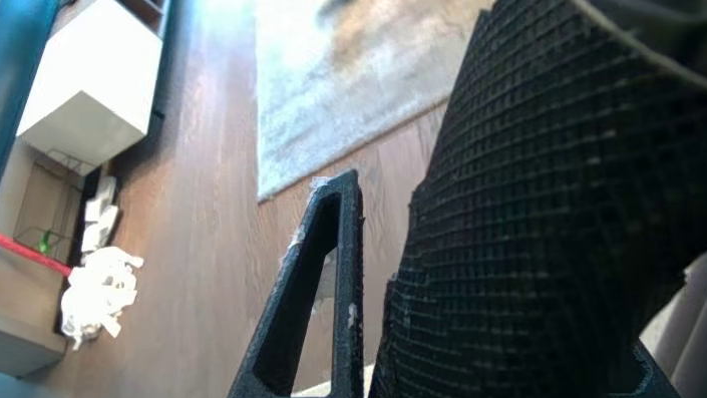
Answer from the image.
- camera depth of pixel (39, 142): 267.4 centimeters
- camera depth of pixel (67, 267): 250.3 centimeters
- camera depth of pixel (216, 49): 290.5 centimeters
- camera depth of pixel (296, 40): 252.4 centimeters
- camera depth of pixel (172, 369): 197.6 centimeters
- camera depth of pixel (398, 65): 207.2 centimeters
